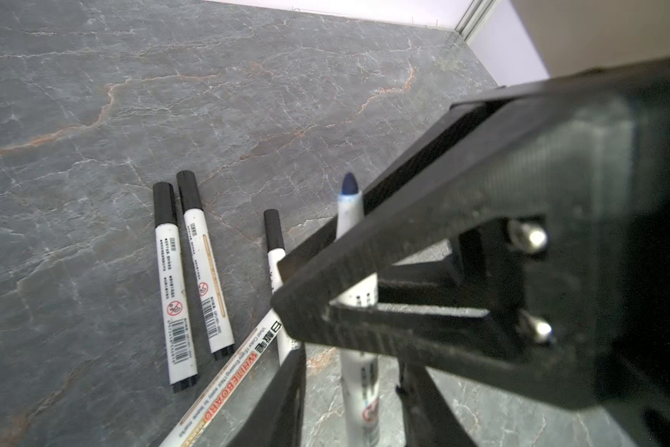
Would cropping away the right half of the photo leave the black cap at (184, 177) in it?
yes

To grab the black cap at (184, 177), should the gripper head right or left in the camera's view?
left

